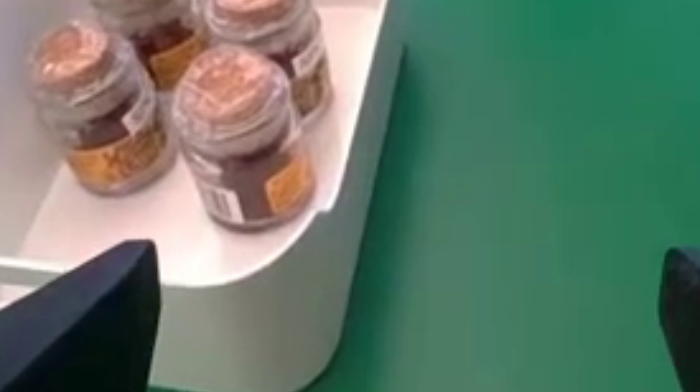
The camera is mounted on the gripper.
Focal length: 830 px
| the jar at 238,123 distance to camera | 0.25 meters |
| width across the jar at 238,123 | 0.04 meters |
